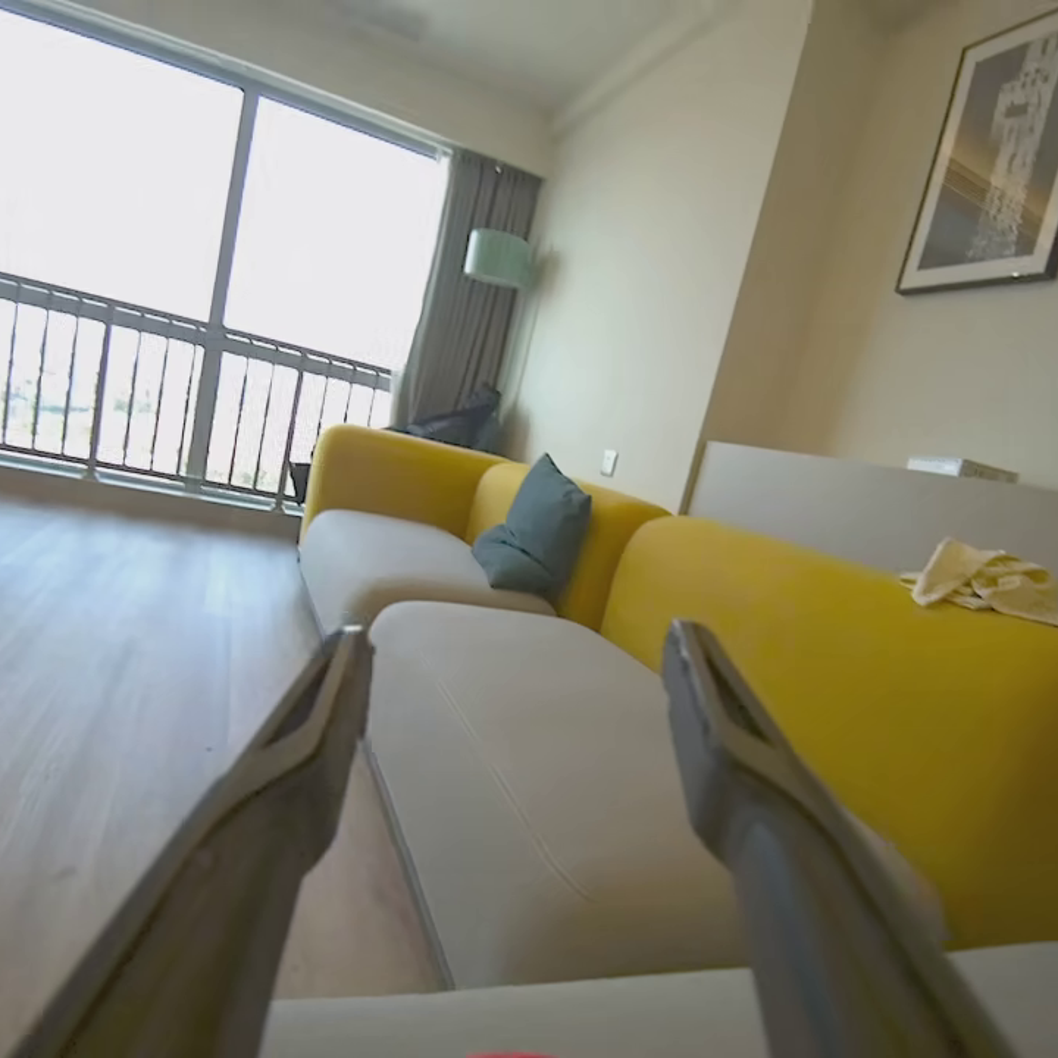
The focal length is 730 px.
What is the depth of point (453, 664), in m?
1.240
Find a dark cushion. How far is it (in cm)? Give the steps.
Location: (529, 548)
Opposite edges: (502, 588), (578, 488)
Size in pixels = sqrt((578 - 502)^2 + (588 - 488)^2) = 126 px
Physical size ≈ 31.9 cm
Depth = focal length * physical size / size in pixels = 730 * 31.9 / 126 = 184.8 cm
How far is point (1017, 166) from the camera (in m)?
1.587
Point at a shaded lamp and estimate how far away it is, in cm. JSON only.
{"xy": [495, 247], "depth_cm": 328.7}
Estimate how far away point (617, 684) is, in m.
1.292
